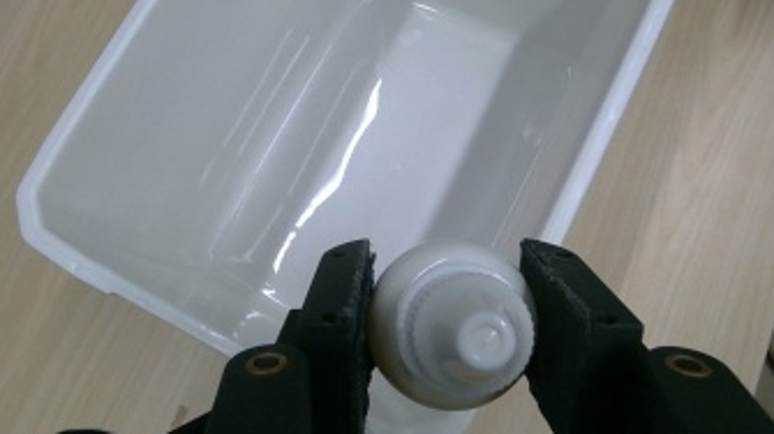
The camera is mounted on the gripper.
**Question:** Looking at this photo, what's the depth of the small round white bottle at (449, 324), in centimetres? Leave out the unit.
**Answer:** 8.1

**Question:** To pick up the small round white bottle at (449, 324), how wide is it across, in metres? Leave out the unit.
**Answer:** 0.028

